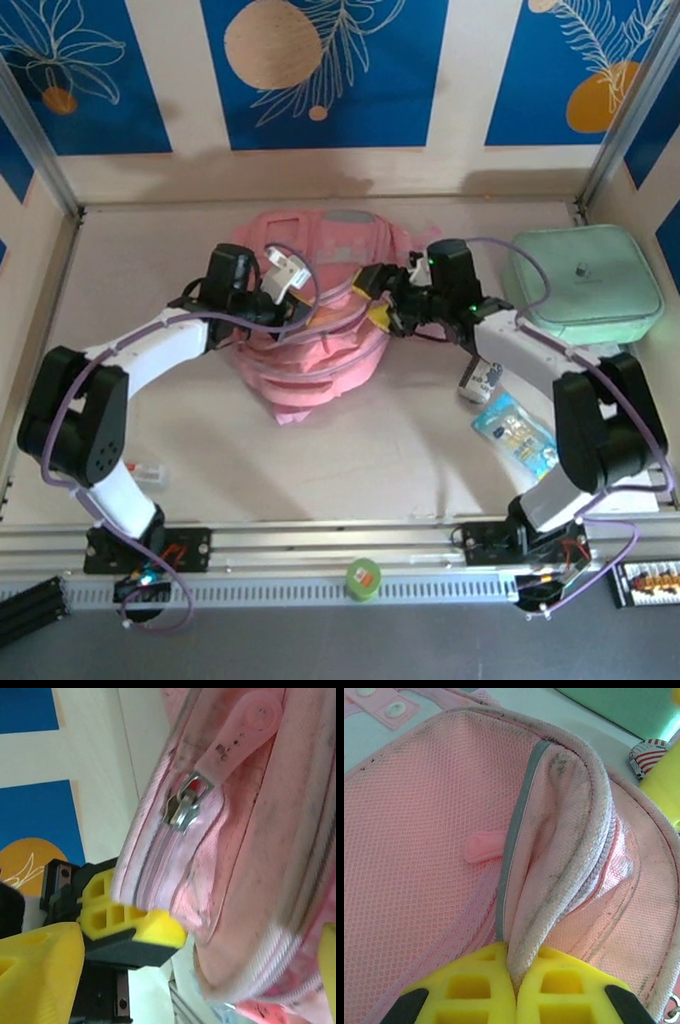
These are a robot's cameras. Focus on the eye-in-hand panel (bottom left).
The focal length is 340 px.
shift to point the jaws at the metal zip slider at (178, 807) (cm; positive means right and up) = (-0.7, 3.2)
estimated depth of the metal zip slider at (178, 807) (cm) = 9.7
